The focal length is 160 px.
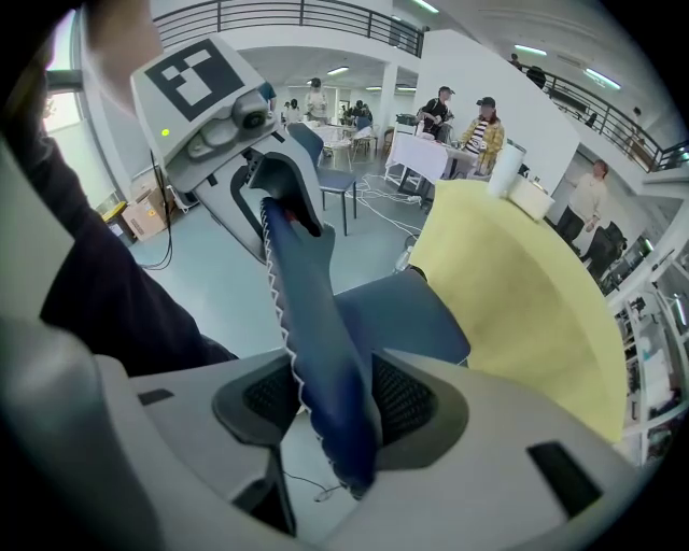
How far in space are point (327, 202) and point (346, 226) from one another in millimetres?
571

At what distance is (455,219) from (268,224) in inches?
24.08

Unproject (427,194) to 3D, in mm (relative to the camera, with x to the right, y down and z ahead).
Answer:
(1137, -987, 1895)

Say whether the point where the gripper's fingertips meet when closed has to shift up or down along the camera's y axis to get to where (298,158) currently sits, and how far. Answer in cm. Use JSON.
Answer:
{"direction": "up", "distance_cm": 16.0}

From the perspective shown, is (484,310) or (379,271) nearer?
(484,310)

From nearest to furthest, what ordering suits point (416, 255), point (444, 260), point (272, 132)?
point (272, 132), point (444, 260), point (416, 255)

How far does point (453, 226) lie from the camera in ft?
1.688

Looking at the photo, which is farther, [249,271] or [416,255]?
[249,271]

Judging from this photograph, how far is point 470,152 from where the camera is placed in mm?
1434

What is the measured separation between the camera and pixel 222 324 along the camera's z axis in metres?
0.901

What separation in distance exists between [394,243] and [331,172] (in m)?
0.846

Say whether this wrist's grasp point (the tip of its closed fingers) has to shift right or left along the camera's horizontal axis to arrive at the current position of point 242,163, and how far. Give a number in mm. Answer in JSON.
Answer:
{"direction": "left", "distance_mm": 79}

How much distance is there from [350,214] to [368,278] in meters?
0.802

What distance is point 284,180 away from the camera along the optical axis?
0.151 m

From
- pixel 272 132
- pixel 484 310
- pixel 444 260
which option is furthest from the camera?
pixel 444 260

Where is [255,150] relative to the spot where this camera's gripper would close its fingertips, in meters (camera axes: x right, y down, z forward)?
(-0.070, -0.159, 0.010)

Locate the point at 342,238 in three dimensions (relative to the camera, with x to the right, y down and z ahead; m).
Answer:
(0.008, -0.270, 1.423)

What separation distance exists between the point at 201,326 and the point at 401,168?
11.338ft

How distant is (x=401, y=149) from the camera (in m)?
1.570

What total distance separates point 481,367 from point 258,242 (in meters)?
0.809

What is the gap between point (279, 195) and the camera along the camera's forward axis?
169 millimetres

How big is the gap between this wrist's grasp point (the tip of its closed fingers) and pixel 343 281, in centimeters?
104.8

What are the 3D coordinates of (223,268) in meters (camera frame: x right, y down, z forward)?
(-0.986, -0.002, 1.179)

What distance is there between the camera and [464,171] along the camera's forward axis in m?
1.485

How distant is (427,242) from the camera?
655 millimetres

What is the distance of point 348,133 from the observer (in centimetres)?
343.0

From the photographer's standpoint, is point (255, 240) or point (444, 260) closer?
point (255, 240)
